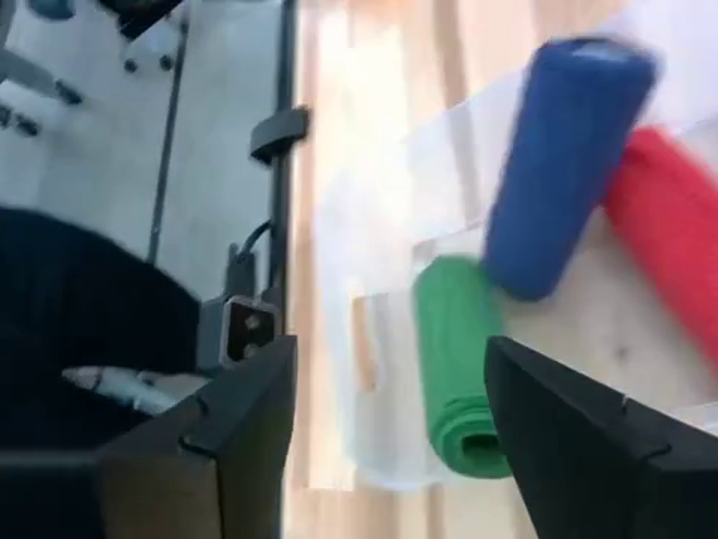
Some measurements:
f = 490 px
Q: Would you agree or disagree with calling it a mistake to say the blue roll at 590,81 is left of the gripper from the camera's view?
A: Agree.
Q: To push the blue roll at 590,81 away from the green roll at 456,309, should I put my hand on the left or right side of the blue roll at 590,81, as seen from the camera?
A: Left.
